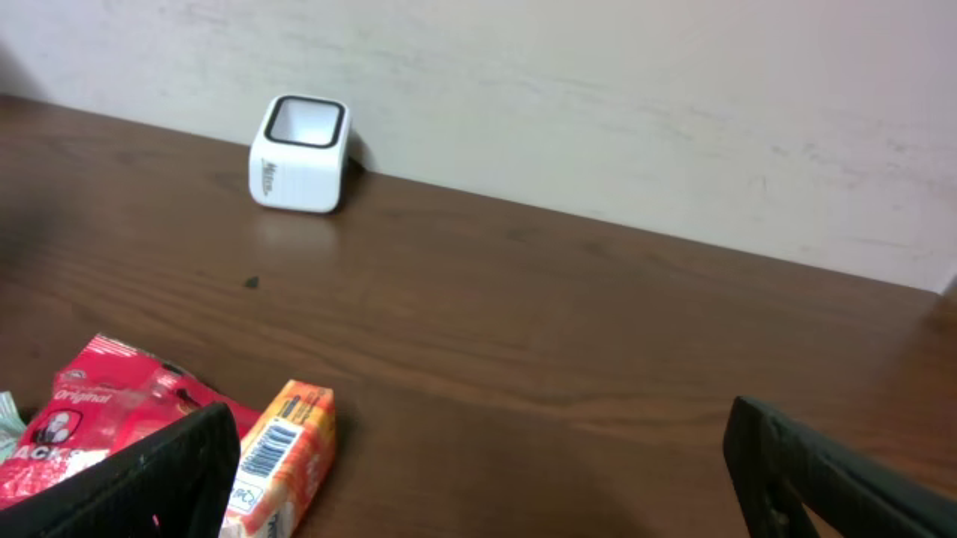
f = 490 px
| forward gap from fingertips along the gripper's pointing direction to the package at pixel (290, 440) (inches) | 3.6 |
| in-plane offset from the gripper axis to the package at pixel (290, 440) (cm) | left by 8.2, then down by 8.7 |
